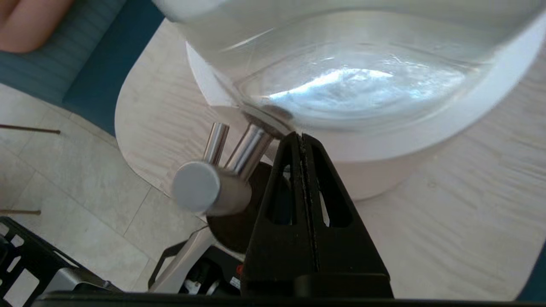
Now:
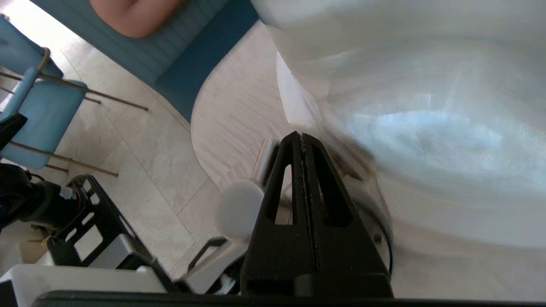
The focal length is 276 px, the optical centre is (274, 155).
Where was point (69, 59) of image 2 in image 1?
out of view
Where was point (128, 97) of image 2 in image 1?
[31, 123]
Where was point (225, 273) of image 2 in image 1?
[188, 278]
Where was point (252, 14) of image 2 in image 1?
[157, 14]
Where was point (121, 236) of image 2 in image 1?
[62, 271]
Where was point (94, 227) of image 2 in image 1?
[24, 271]
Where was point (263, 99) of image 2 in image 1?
[187, 95]
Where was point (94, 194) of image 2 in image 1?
[16, 236]
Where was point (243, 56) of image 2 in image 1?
[156, 56]
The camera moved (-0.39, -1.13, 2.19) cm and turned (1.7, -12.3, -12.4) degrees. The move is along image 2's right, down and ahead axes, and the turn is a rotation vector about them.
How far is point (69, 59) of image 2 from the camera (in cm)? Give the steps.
Match in image 1: out of view, so can't triangulate
Depth: about 241.5 cm
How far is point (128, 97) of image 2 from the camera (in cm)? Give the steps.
Match in image 1: (31, 123)
Lens distortion: small
With the camera's turn undone = (31, 123) rotated by (-1.7, 12.3, 12.4) degrees = (130, 97)
Disparity in x = 130 - 128 = 2 px, too small to triangulate
Depth: about 183.8 cm
